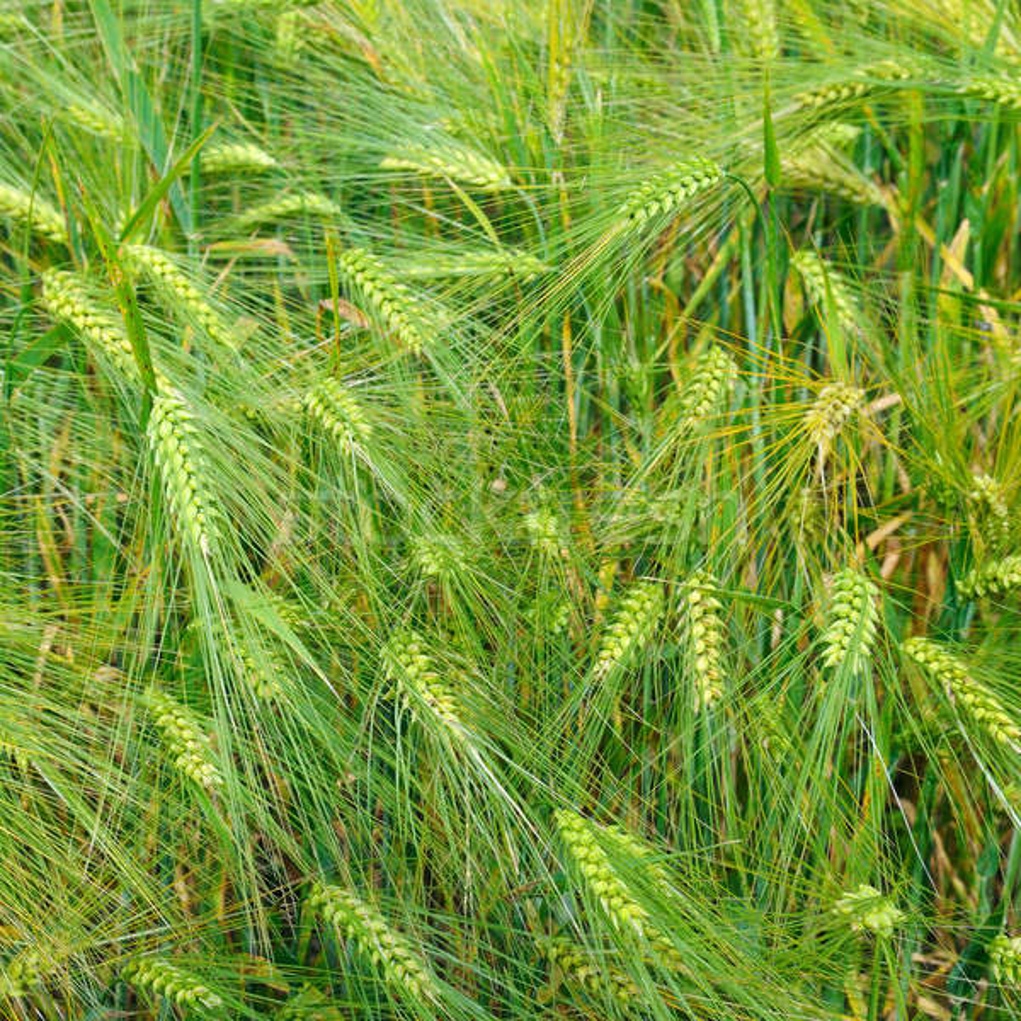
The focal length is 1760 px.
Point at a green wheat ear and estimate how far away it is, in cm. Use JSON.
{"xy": [375, 941], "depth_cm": 80.8}
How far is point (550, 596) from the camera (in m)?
0.882
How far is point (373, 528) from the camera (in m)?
0.899
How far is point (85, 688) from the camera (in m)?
0.881
